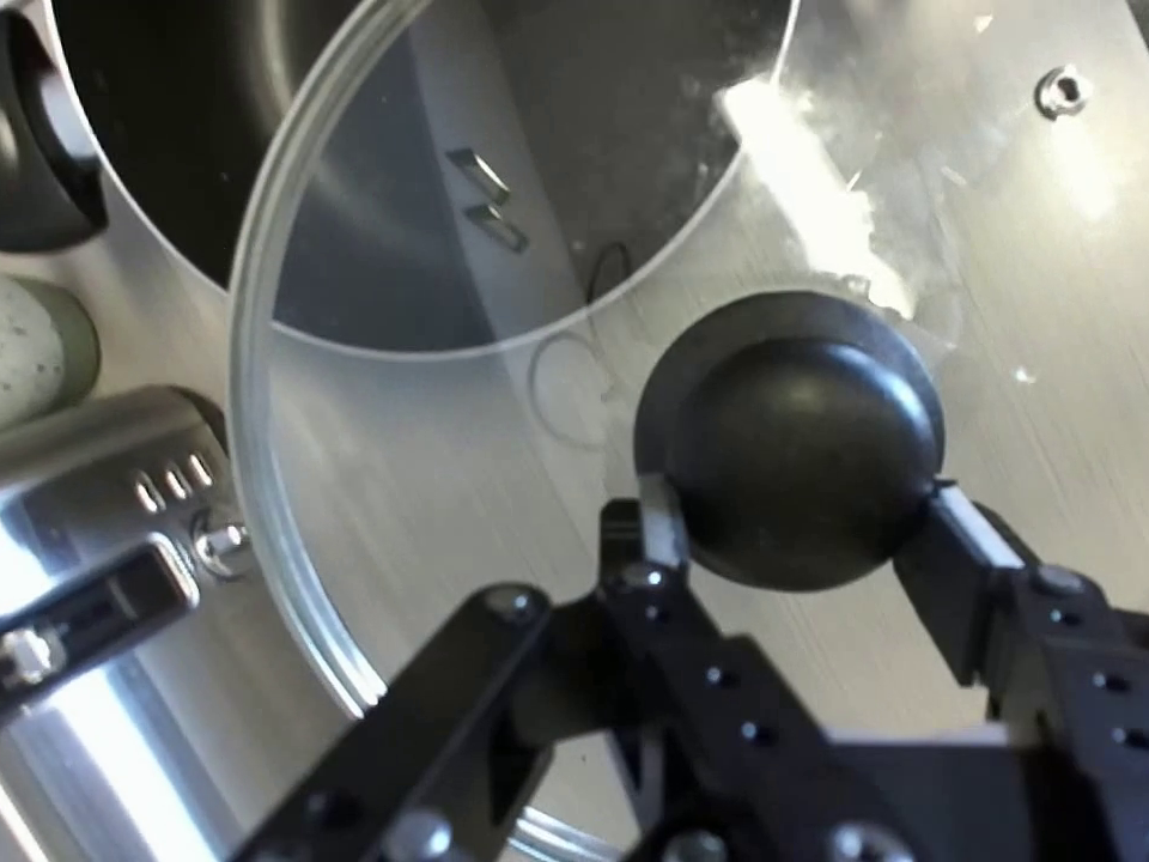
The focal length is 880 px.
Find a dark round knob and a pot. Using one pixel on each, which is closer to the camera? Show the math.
Dark round knob: at (788, 417), depth: about 15.3 cm
Pot: at (154, 103), depth: about 32.9 cm
Comparison: 15.3 < 32.9
Answer: dark round knob
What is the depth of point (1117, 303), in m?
0.347
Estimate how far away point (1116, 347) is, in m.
0.350
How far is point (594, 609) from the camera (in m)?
0.124
